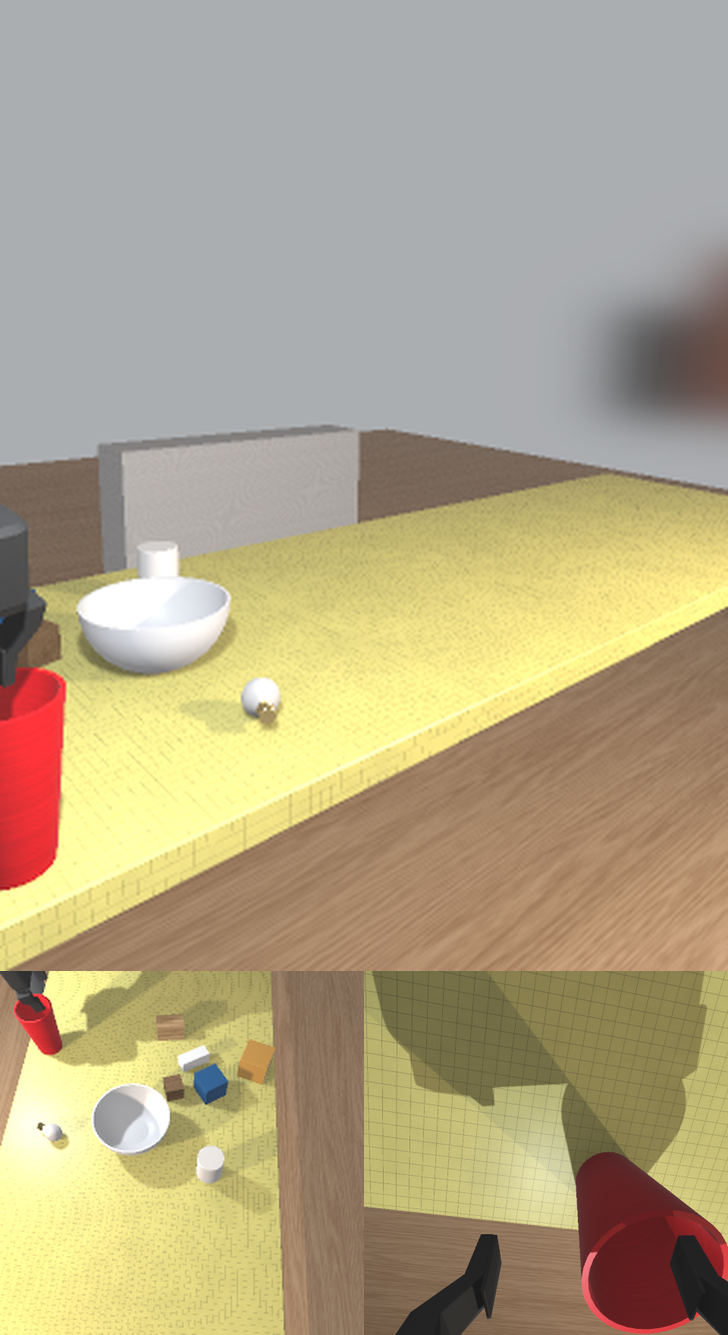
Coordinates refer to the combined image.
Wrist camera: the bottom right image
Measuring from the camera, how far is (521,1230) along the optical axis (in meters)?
1.002

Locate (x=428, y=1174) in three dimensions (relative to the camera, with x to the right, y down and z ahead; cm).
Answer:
(-8.8, 1.6, 23.7)

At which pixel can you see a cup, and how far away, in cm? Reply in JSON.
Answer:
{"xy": [637, 1250], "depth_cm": 19.9}

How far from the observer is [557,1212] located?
251mm

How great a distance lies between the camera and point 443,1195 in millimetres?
242

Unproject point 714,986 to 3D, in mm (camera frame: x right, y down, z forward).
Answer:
(111, -110, 200)

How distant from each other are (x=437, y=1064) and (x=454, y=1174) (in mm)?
80

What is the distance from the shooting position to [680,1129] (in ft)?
0.758

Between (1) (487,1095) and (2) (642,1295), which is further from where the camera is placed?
(1) (487,1095)

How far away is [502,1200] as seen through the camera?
24.6 cm

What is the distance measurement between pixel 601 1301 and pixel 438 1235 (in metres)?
0.938

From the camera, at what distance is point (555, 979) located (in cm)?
19.6

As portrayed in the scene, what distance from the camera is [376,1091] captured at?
0.707ft

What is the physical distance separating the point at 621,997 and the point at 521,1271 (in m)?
0.999

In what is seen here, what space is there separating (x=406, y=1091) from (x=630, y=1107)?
6.22 inches

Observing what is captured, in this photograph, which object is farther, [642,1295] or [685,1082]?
[685,1082]

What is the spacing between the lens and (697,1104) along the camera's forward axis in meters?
0.225
